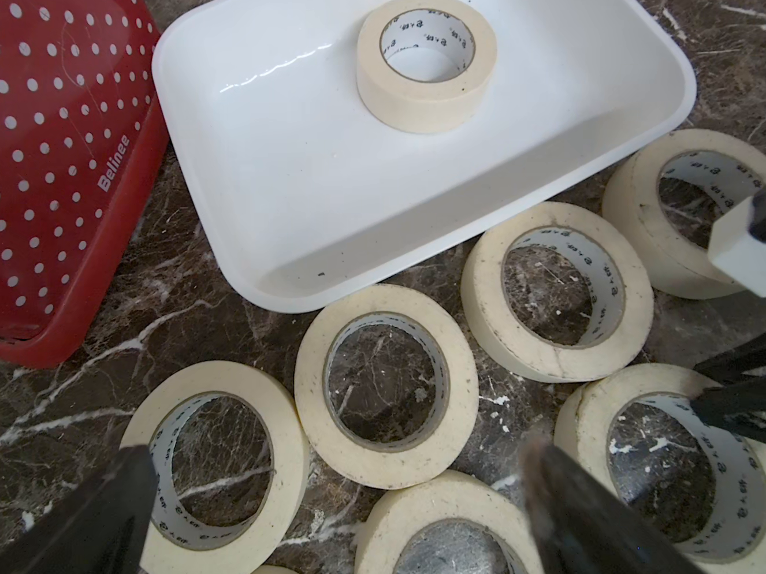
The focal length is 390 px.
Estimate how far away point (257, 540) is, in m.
0.221
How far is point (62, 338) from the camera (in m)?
0.271
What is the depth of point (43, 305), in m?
0.254
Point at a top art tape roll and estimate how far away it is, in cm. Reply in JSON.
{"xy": [425, 37], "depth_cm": 36.4}
